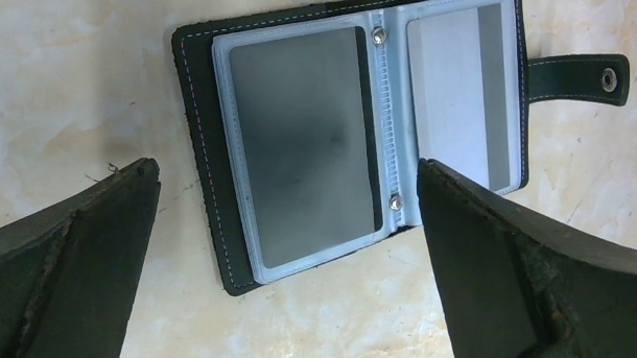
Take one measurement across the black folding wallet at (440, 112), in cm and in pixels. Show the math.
True size ≈ 17.4 cm
Edge pixels: (196, 163), (628, 73)
Size in pixels = √((628 − 196)² + (163 − 73)²) = 441 px
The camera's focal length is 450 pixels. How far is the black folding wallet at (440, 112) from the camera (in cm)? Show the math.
Distance = focal length × true size / size in pixels = 450 × 17.4 / 441 = 17.8 cm
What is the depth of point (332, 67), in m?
0.168
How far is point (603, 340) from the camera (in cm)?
6.1
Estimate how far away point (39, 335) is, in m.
0.078
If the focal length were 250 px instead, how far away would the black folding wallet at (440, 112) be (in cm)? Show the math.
Distance = focal length × true size / size in pixels = 250 × 17.4 / 441 = 9.9 cm
